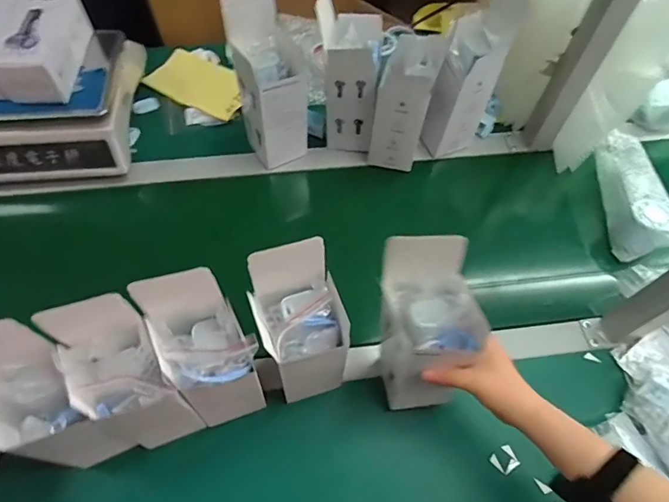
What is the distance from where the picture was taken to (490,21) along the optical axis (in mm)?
625

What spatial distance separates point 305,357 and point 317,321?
3.9cm

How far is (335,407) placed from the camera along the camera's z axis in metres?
0.57

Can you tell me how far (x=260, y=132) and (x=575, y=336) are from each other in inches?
20.78

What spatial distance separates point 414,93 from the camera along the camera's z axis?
0.61m

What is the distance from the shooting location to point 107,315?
411 mm

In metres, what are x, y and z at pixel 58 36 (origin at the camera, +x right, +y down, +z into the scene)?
(-0.379, -0.294, 0.636)

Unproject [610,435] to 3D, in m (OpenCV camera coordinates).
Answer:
(0.299, 0.201, 0.503)

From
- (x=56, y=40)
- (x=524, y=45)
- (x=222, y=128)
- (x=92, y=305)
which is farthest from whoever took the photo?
(x=222, y=128)

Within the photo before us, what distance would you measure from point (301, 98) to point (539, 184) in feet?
1.60

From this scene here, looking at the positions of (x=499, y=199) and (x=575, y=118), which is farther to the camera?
(x=499, y=199)

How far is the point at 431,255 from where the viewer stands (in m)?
0.42

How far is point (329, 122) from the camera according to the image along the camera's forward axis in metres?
0.73

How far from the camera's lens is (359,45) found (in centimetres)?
64.2

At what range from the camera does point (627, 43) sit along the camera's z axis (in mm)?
687

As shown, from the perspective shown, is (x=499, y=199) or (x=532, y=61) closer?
(x=532, y=61)

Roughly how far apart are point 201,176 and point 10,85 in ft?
0.91

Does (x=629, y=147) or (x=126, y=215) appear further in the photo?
(x=126, y=215)

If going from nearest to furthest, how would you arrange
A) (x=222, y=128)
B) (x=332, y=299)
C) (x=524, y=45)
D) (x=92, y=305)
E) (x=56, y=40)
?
1. (x=92, y=305)
2. (x=332, y=299)
3. (x=56, y=40)
4. (x=524, y=45)
5. (x=222, y=128)

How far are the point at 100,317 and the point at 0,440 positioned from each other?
12.8cm

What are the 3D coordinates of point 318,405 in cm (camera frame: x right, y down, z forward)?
(-1.9, 18.9, 56.6)

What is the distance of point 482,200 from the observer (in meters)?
0.96

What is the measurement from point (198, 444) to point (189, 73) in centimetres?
83.2
